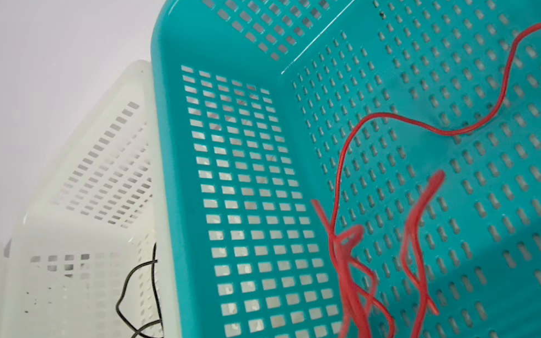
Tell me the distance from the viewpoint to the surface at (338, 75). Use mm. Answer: ~309 mm.
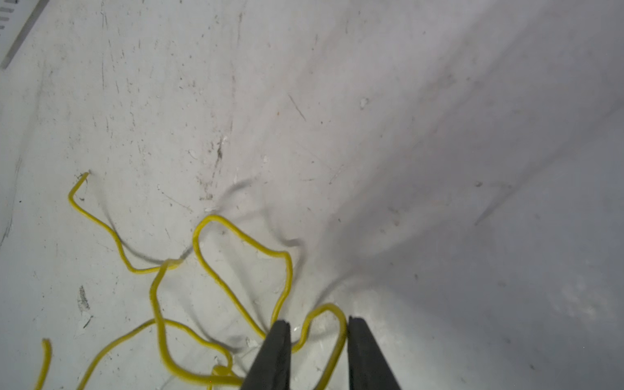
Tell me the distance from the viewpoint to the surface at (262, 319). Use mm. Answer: ~144 mm.
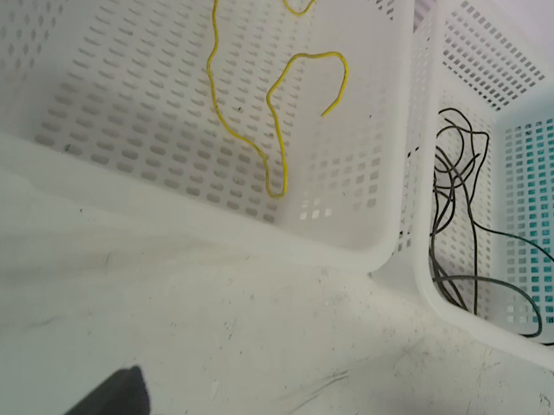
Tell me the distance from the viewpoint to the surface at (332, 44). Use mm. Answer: ~410 mm.
